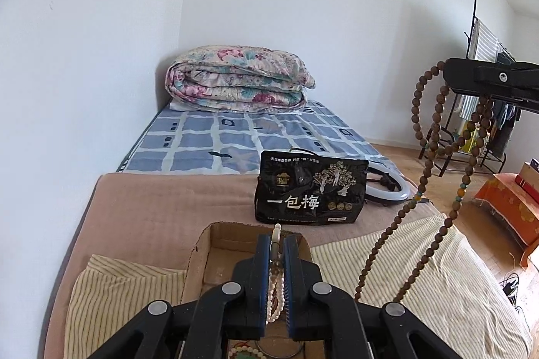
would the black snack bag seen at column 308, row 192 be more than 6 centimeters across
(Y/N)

Y

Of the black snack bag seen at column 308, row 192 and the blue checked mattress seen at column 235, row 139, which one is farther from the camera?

blue checked mattress

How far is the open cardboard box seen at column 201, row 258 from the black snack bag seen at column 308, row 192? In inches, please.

9.9

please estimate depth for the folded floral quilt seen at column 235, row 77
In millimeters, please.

1051

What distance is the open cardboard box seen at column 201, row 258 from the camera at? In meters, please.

0.349

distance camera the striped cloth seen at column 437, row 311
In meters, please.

0.329

